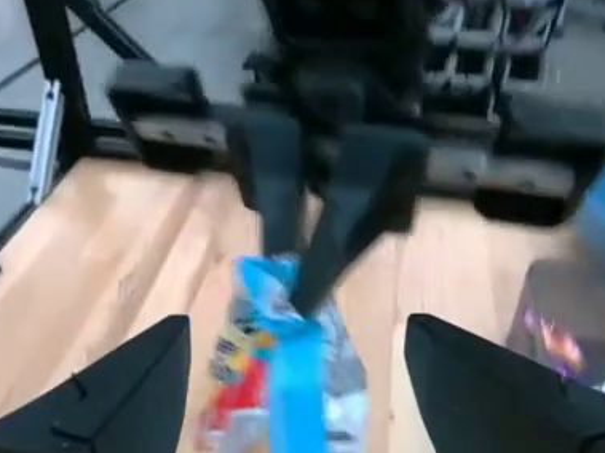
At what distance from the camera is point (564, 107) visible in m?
0.179

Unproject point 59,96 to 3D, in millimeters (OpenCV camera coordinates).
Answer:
(-297, -160, 608)

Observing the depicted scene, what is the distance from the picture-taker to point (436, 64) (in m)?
2.141

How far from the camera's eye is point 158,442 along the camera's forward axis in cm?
8.0

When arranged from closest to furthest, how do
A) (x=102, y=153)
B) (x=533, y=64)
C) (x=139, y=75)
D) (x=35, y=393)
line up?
(x=139, y=75)
(x=35, y=393)
(x=102, y=153)
(x=533, y=64)

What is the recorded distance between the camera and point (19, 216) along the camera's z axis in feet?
1.882

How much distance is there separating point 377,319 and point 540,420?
42.5 cm

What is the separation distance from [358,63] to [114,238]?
426 mm

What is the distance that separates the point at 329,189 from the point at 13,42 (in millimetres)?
3302

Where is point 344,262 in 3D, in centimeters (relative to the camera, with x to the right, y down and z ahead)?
(1.4, 1.3, 18.1)

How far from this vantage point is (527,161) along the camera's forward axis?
7.49 inches

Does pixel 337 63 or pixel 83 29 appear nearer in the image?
pixel 337 63

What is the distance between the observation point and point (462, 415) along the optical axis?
0.086 metres

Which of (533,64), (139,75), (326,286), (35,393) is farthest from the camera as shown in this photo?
(533,64)

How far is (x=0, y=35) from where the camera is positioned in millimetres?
2908

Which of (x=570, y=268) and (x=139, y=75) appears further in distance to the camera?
(x=570, y=268)

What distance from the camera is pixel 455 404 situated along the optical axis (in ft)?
0.287

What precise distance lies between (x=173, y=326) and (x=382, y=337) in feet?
1.300

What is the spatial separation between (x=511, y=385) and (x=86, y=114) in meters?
0.669

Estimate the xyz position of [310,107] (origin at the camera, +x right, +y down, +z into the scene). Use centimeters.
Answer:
(0.2, -4.5, 20.0)

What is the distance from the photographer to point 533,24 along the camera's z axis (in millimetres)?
1999

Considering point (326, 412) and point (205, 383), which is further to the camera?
point (205, 383)

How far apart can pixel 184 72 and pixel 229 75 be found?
8.140ft
